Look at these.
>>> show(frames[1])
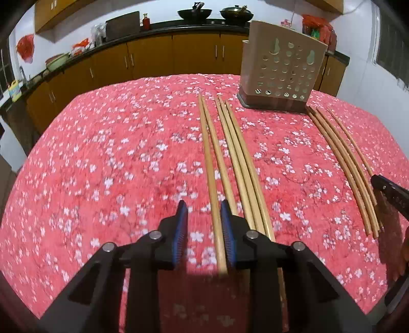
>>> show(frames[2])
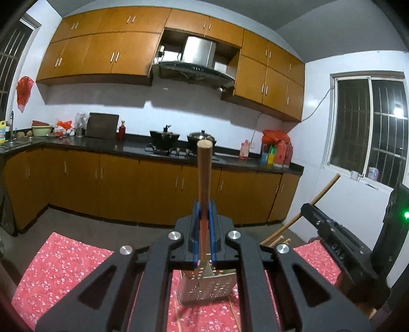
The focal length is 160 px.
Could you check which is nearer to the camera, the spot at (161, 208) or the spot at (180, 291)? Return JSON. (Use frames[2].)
{"result": "spot at (180, 291)"}
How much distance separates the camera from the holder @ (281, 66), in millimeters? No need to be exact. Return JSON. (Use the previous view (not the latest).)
{"result_mm": 177}
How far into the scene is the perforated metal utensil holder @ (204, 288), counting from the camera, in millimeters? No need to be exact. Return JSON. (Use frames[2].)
{"result_mm": 264}
